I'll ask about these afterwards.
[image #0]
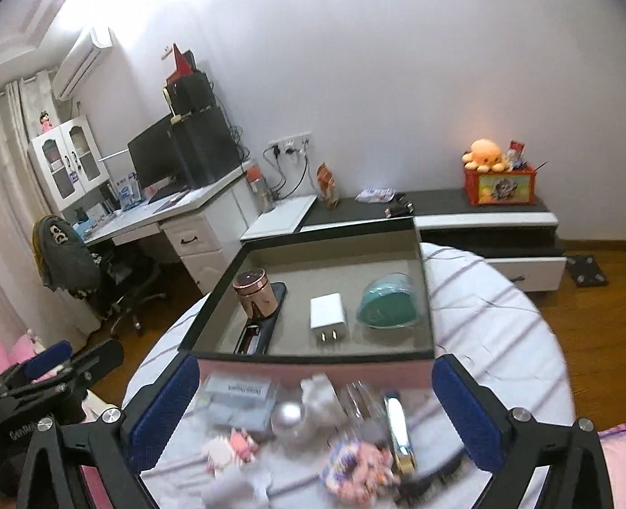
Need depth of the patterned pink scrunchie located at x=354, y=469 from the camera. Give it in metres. About 0.166 m.
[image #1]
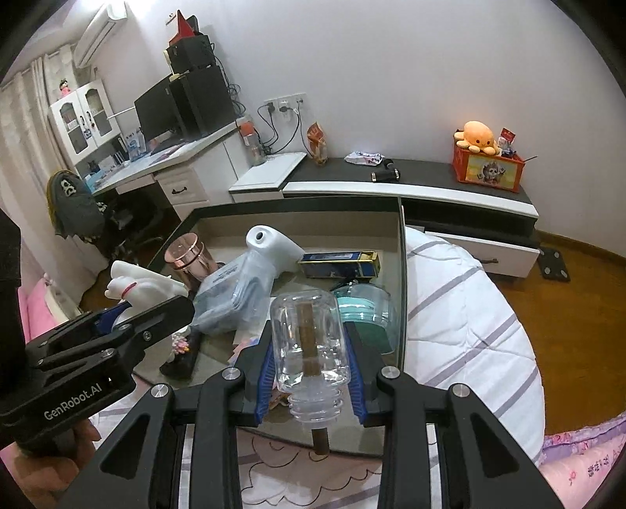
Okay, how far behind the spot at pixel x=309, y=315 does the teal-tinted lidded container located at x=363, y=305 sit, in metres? Roughly 0.064 m.
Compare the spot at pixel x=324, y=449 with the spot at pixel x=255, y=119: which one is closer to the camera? The nearer one is the spot at pixel x=324, y=449.
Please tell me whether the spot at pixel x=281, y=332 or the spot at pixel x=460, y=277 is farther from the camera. My answer is the spot at pixel x=460, y=277.
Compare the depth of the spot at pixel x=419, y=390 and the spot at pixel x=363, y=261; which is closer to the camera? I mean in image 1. The spot at pixel x=419, y=390 is closer to the camera.
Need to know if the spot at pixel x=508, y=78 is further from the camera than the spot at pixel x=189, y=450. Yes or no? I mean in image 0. yes
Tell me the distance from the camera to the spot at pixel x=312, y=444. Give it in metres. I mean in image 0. 0.213 m, roughly.
